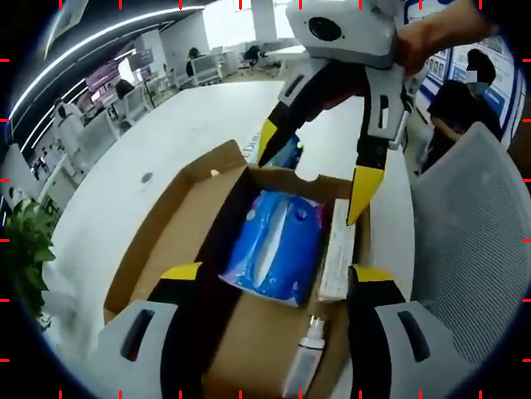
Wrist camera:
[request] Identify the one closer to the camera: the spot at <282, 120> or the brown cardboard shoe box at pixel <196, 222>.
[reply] the spot at <282, 120>
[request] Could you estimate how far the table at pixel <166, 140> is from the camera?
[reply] 0.482m
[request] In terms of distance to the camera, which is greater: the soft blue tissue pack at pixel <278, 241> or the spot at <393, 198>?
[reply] the spot at <393, 198>
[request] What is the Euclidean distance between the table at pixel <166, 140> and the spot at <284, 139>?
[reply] 0.494m
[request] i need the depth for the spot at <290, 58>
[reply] 1.705m
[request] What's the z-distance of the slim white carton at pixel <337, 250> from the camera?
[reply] 0.168m
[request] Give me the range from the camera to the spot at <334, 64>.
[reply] 0.115m
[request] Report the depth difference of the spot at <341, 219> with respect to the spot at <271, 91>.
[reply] -0.441m
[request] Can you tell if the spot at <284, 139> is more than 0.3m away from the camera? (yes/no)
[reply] no
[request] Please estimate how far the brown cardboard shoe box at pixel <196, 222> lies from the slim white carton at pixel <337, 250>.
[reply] 0.163m
